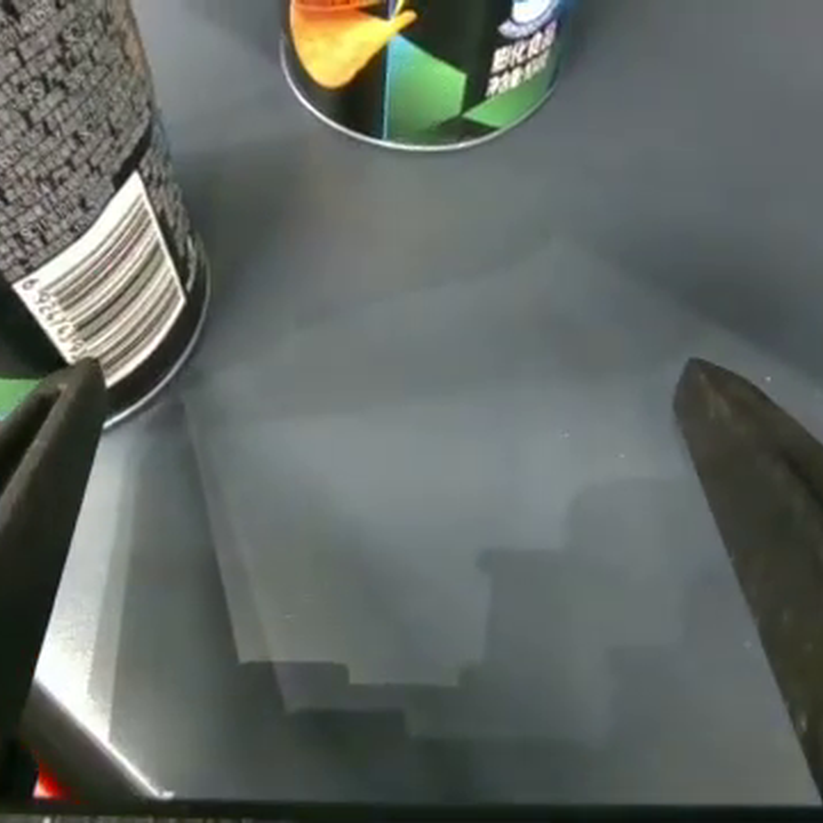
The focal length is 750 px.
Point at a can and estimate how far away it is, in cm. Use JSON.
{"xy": [419, 72], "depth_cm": 14.8}
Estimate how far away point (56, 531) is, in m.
0.10
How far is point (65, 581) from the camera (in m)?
0.13
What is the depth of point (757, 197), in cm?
16.2
